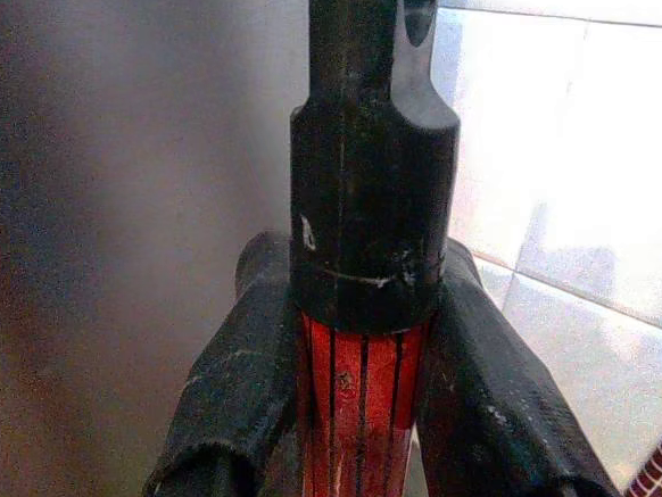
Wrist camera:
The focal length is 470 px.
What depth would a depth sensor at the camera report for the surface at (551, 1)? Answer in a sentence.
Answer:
The image puts the surface at (551, 1) at a depth of 12.7 inches.
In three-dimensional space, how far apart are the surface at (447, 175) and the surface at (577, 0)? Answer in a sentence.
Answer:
The surface at (577, 0) lies at a distance from the surface at (447, 175) of about 13.2 inches.
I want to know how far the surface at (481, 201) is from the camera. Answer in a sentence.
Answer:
The range from the camera to the surface at (481, 201) is 17.0 inches.
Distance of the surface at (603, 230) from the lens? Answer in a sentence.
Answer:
The camera sees the surface at (603, 230) at a depth of 14.8 inches.
